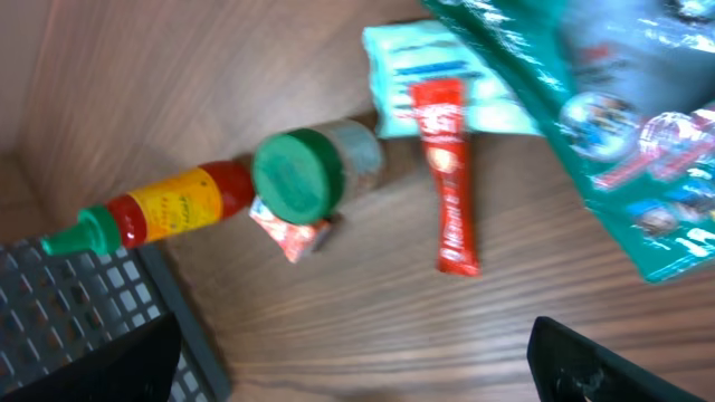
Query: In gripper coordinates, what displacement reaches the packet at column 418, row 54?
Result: 4.0 cm to the right; 6.0 cm up; 17.6 cm forward
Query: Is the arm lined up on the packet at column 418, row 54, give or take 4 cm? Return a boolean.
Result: False
